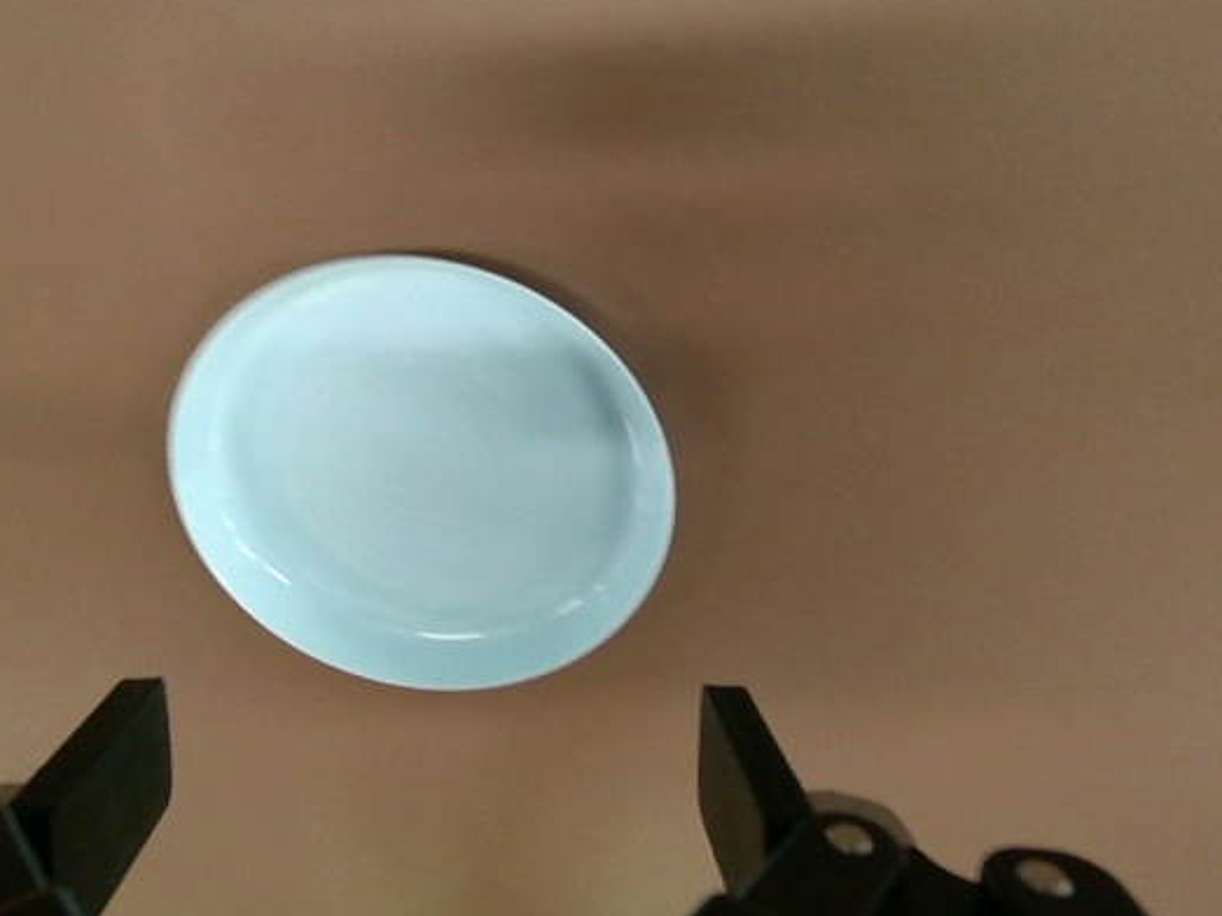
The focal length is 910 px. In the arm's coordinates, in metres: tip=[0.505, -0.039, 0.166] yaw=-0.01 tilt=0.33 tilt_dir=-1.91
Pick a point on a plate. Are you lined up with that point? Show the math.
Plate: at (421, 475)
Spot straight below the gripper: (520, 351)
Offset right in the picture ≈ -0.038 m
Offset up in the picture ≈ -0.053 m
Picture right, in the arm's axes = (cos(yaw), sin(yaw)) = (cos(-0.01), sin(-0.01)) = (1.000, -0.010)
Picture up, in the arm's axes = (-sin(yaw), cos(yaw)) = (0.010, 1.000)
Move = offset right × picture right + offset up × picture up = -0.038 × (1.000, -0.010) + (-0.053) × (0.010, 1.000) = (-0.039, -0.053) m
Target = tip + move = (0.505, -0.039) + (-0.039, -0.053) = (0.466, -0.092) m
Distance to move = √((-0.039)² + (-0.053)²) = 0.066 m
Lined up (within 0.02 m)? 0.066 ≥ 0.02, so no
